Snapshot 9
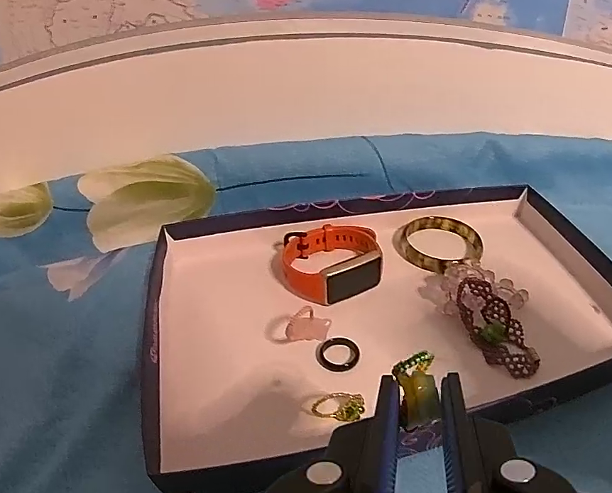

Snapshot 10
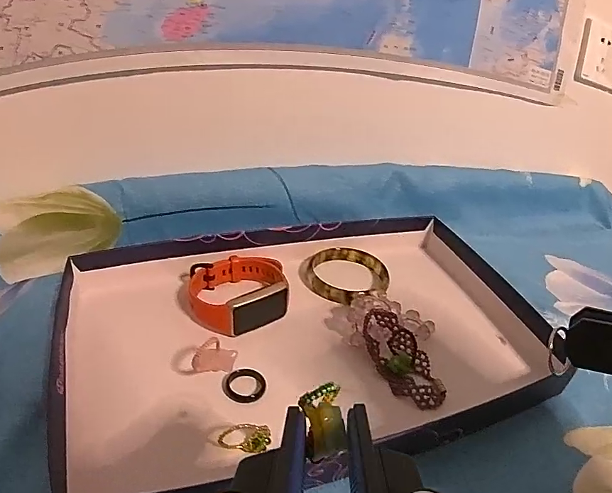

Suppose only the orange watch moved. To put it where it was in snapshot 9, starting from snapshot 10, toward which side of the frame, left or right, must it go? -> right
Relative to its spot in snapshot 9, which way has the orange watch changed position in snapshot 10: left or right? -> left
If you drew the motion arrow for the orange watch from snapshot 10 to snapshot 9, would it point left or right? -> right
